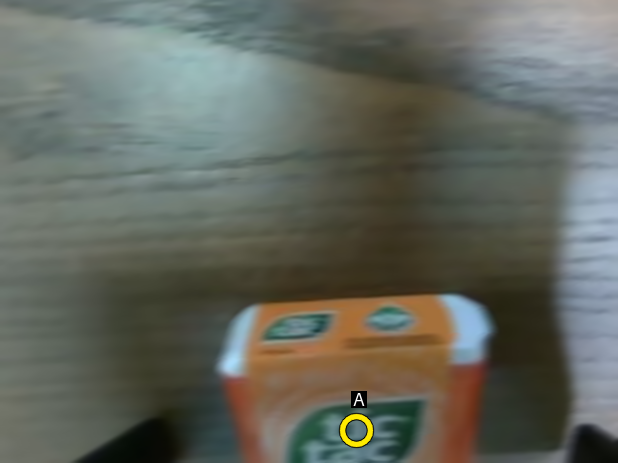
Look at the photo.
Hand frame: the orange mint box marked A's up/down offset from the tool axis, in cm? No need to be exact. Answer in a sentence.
Jog 2 cm up.
